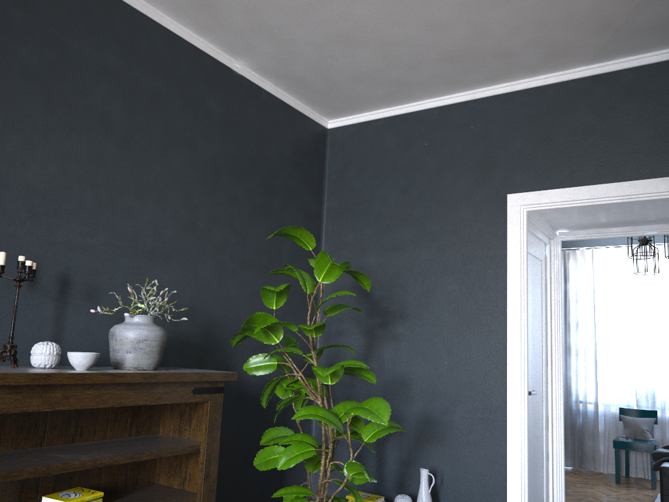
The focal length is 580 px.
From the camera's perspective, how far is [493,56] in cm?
332

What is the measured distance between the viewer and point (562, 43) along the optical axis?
10.3 ft

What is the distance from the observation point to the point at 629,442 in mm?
6383

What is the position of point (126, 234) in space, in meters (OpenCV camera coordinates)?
(-1.01, -0.13, 2.81)

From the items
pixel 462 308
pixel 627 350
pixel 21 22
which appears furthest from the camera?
pixel 627 350

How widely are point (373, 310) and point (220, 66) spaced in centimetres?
183

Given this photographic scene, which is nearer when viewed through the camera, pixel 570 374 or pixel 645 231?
pixel 645 231

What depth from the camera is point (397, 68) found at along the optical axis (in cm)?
352

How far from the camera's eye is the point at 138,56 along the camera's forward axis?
2.92 m

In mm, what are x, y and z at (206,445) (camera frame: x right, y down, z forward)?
(-580, 836, 2616)

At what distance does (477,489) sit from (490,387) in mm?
591

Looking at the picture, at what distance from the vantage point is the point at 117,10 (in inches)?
111

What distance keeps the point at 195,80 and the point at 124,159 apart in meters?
0.71

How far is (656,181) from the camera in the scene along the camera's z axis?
307 cm

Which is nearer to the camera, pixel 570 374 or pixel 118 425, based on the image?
pixel 118 425

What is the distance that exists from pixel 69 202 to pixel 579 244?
22.6ft

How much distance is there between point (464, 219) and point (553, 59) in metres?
1.05

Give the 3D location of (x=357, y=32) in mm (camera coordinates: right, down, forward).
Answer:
(126, -1233, 3137)

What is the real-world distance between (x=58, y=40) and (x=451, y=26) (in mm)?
1913

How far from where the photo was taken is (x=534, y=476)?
12.0 feet

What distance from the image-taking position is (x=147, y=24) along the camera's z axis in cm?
298

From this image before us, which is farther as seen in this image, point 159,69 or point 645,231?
point 645,231

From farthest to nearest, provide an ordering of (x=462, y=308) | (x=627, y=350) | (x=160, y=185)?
(x=627, y=350) → (x=462, y=308) → (x=160, y=185)
